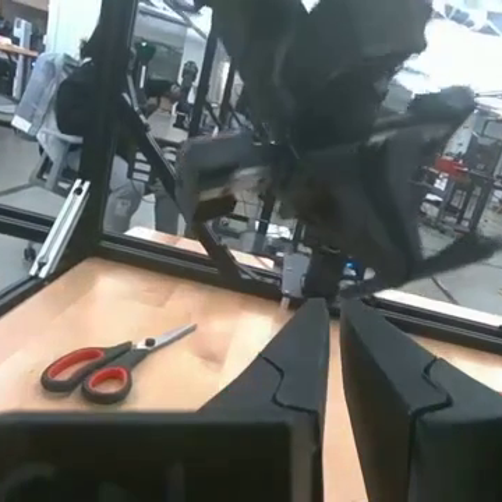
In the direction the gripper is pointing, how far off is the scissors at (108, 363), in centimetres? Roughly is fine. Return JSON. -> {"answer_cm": 25}
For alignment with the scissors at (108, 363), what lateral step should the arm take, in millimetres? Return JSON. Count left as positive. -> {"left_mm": 181}
